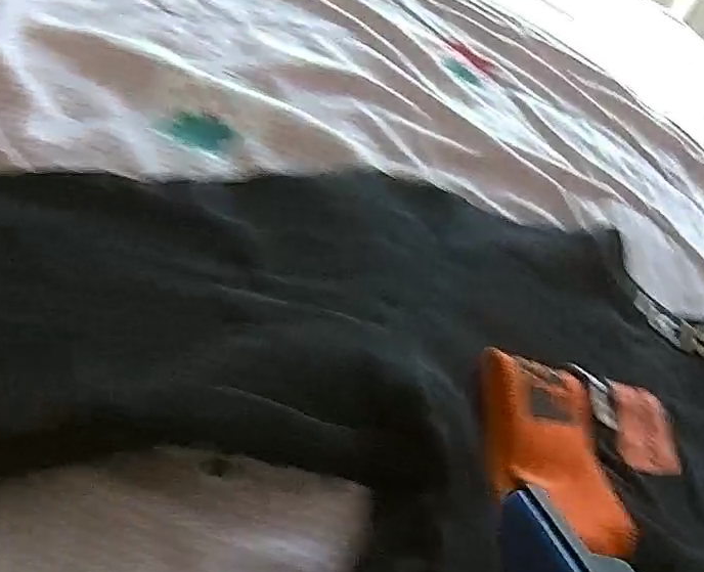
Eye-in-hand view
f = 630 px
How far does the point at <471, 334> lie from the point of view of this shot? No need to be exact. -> about 26 cm
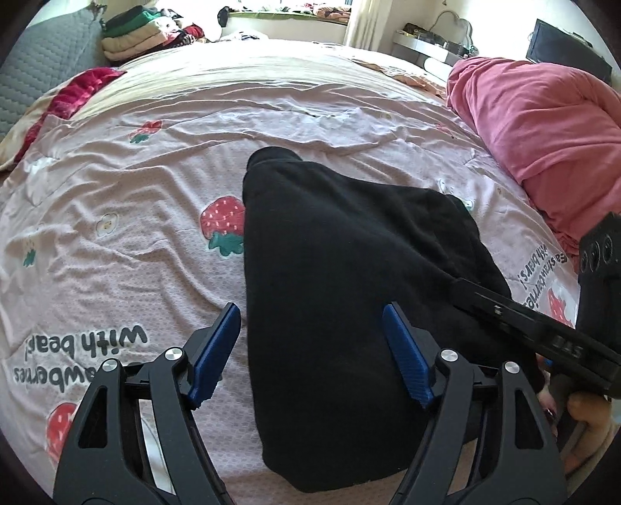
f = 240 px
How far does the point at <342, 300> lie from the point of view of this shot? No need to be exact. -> about 11 cm
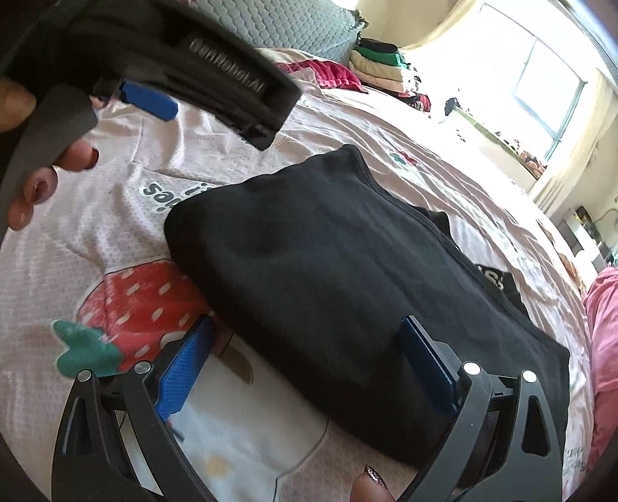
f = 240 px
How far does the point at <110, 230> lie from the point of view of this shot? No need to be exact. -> about 12 cm
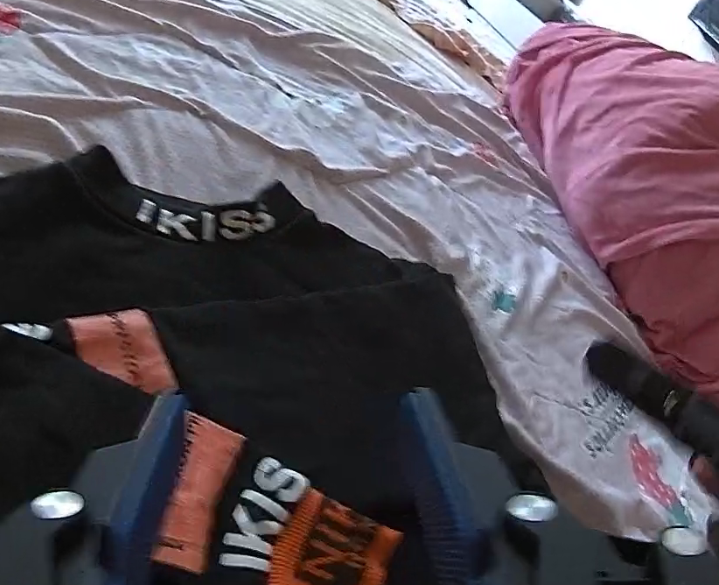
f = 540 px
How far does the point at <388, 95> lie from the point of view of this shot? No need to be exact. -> about 62 cm
